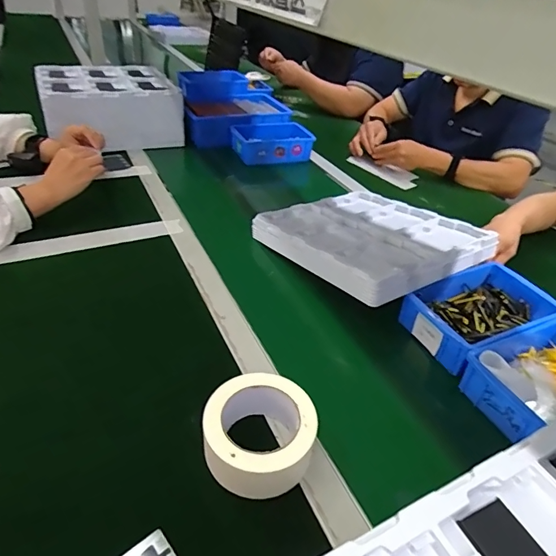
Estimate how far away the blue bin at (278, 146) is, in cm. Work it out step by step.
Edge pixels: (231, 146), (315, 140)
True span ≈ 21.8 cm
Apparent span = √((315 - 231)² + (146 - 140)²) = 84 px
Focal length ≈ 420 px
Distance from the camera = focal length × true span / apparent span = 420 × 21.8 / 84 = 109.0 cm
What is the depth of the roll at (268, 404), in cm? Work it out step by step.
Edge pixels: (259, 372), (259, 500)
True span ≈ 13.0 cm
Apparent span = 500 - 372 = 128 px
Distance from the camera = focal length × true span / apparent span = 420 × 13.0 / 128 = 42.7 cm
